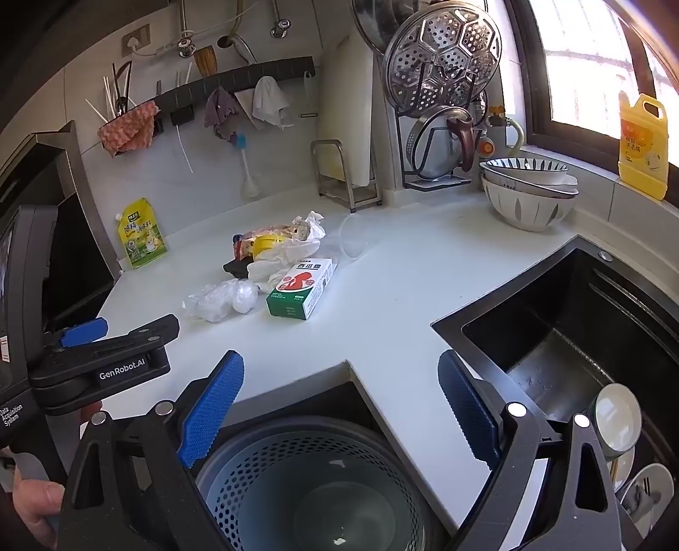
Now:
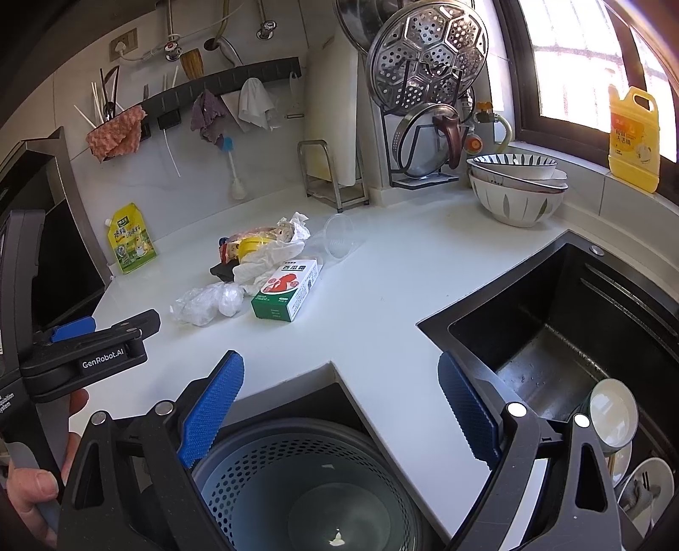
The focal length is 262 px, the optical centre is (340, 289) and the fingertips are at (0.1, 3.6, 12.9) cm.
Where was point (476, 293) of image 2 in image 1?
[489, 295]
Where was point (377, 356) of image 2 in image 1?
[391, 355]
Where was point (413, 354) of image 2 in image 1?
[427, 354]
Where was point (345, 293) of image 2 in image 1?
[360, 293]
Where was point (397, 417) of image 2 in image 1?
[411, 416]
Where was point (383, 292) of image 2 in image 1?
[397, 292]
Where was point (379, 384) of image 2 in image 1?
[394, 383]
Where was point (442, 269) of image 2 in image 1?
[455, 271]
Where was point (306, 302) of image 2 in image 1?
[321, 301]
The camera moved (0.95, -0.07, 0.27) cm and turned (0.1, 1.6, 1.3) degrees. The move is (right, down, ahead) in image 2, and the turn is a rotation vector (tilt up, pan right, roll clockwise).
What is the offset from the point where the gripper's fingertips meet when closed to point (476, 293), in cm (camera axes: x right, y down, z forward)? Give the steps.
Match in image 1: (489, 295)
Lens distortion: too large to triangulate
Depth ≈ 29.0 cm
Right of the camera ≈ 16.7 cm
Down from the camera ≈ 0.5 cm
From the fingertips = (right, down, depth) - fingertips = (16.7, 0.5, 29.0) - (0.1, 3.6, 12.9) = (16.6, -3.1, 16.1) cm
Between the fingers? no
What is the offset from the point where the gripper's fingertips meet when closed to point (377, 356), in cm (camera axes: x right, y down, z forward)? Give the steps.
Match in image 1: (391, 355)
Lens distortion: small
Without the rotation = (391, 355) rotated by (-0.1, -1.6, -1.3) degrees = (385, 354)
Disparity in x = 385 - 377 = 8 px, too small to triangulate
Depth ≈ 24.5 cm
Right of the camera ≈ 3.5 cm
Down from the camera ≈ 6.5 cm
From the fingertips = (right, down, depth) - fingertips = (3.5, 6.5, 24.5) - (0.1, 3.6, 12.9) = (3.4, 2.9, 11.6) cm
Between the fingers? no
